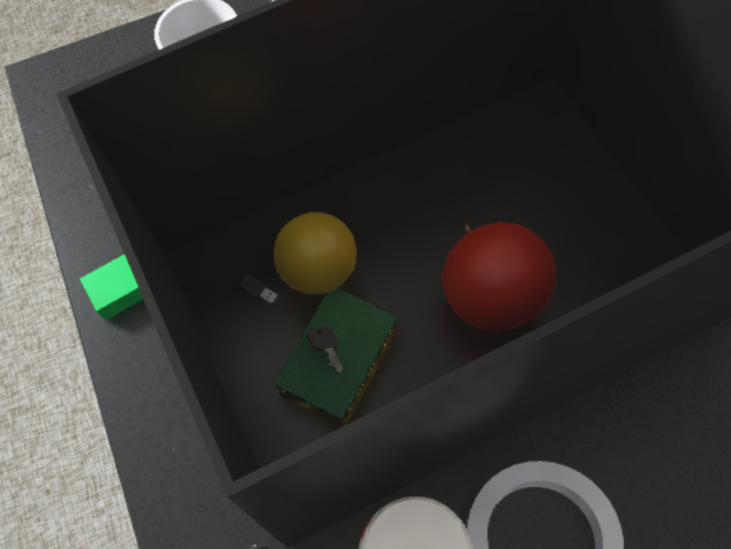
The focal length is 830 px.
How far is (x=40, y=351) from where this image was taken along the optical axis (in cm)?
159.2

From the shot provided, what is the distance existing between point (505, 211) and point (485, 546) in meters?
0.268

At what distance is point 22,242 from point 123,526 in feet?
2.065

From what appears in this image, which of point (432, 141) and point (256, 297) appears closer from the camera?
point (256, 297)

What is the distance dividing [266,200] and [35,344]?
1.094 meters

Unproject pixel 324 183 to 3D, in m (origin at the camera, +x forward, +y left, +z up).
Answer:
(0.700, 0.035, 0.077)

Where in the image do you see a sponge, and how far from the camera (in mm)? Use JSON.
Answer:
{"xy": [353, 351], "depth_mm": 607}

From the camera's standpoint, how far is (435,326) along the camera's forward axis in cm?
64.3

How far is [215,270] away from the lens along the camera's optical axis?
671 millimetres

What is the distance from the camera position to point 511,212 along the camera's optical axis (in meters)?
0.681

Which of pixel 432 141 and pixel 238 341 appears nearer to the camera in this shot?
pixel 238 341

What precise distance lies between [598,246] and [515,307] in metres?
0.125

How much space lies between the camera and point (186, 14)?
2.165ft

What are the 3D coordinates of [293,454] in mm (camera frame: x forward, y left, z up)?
(389, 34, -85)

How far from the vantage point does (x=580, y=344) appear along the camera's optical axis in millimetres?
464

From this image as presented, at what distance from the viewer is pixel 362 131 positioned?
26.14 inches

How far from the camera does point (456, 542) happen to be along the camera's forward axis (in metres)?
0.448
